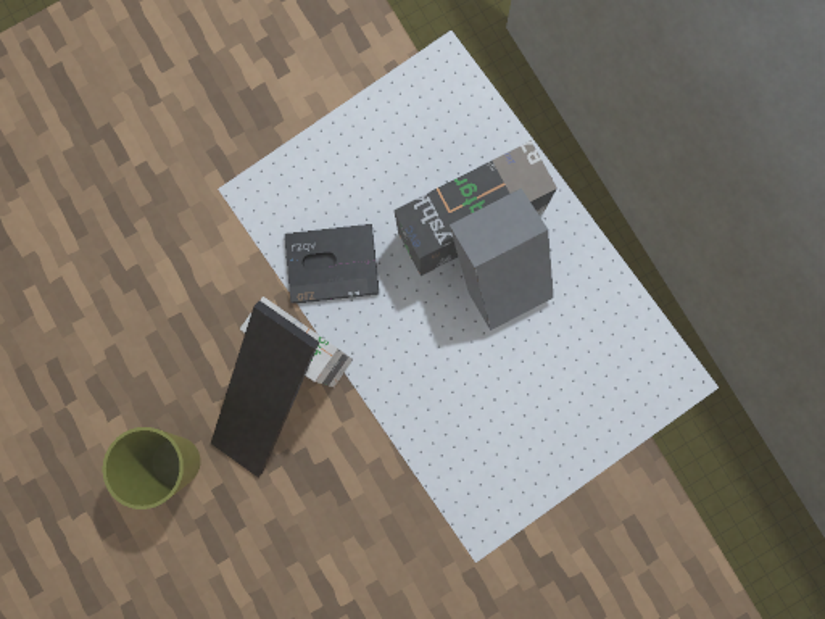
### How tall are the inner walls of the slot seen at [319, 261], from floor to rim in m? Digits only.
0.010

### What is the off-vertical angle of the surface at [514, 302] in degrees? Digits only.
20

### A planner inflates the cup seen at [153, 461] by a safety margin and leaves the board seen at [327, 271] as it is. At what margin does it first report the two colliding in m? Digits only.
0.163

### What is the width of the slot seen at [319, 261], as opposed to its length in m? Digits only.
0.016

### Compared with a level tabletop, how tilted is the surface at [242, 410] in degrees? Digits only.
53

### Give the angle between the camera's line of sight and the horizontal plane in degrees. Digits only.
83

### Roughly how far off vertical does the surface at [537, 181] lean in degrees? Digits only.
90

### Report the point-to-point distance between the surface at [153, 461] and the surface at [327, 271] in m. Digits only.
0.248

